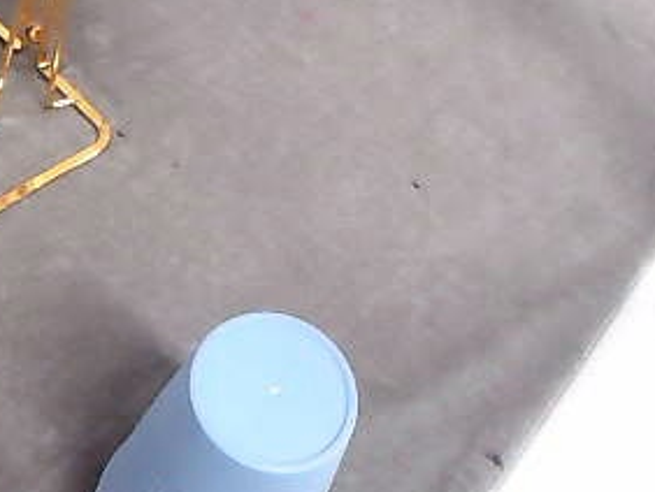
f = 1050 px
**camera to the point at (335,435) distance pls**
It's roughly 34.3cm from the lens.

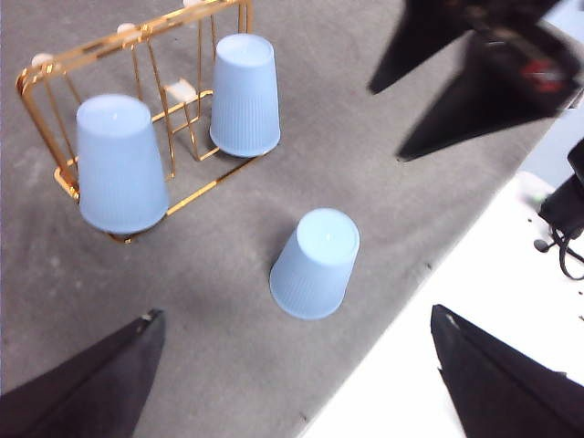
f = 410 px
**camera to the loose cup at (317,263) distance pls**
It's roughly 33.0cm from the lens.

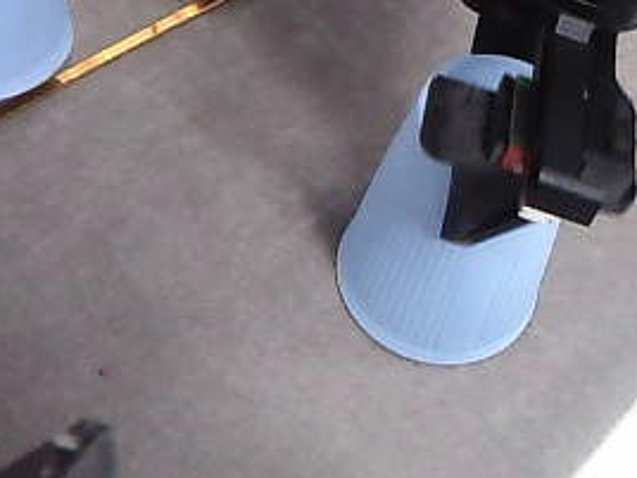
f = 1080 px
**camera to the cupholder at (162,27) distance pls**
It's roughly 49.2cm from the lens.

